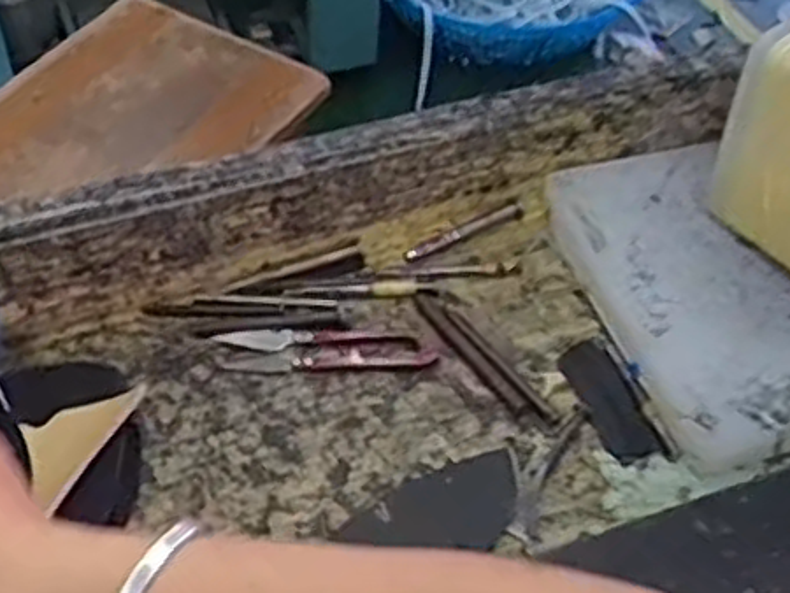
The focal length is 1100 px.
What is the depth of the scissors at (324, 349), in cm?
57.4
